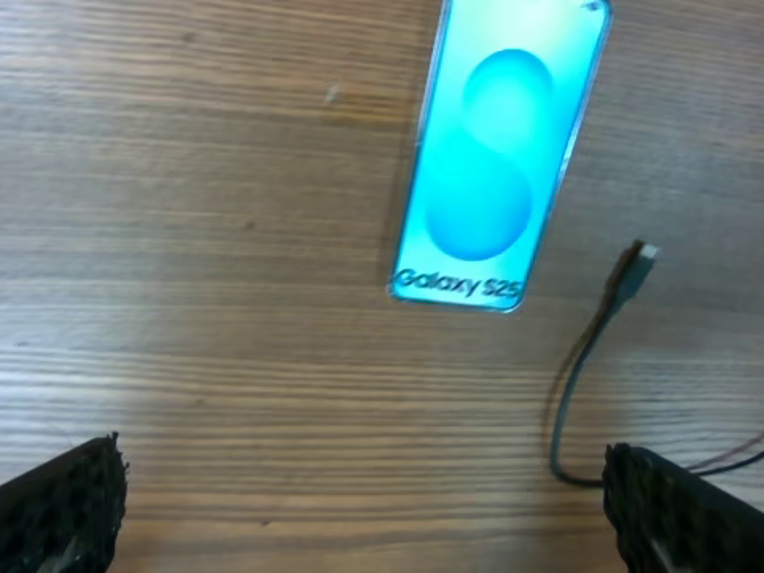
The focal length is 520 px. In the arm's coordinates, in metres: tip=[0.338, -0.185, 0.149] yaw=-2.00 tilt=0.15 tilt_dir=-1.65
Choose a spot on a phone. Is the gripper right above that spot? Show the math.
Phone: pixel (518, 50)
Going straight down, the gripper lands at: (324, 225)
Offset right in the image ~ 0.083 m
Offset up in the image ~ 0.076 m
Image right, in the arm's axes = (cos(yaw), sin(yaw)) = (cos(-2.00), sin(-2.00)) = (-0.416, -0.909)
Image up, in the arm's axes = (-sin(yaw), cos(yaw)) = (0.909, -0.416)
Move = offset right * image right + offset up * image up = 0.083 * (-0.416, -0.909) + 0.076 * (0.909, -0.416) = (0.035, -0.107) m
Goal = tip + move = (0.338, -0.185) + (0.035, -0.107) = (0.373, -0.292) m
Distance to move = sqrt(0.035**2 + (-0.107)**2) = 0.113 m
Lined up (within 0.02 m)? 0.113 >= 0.02, so no
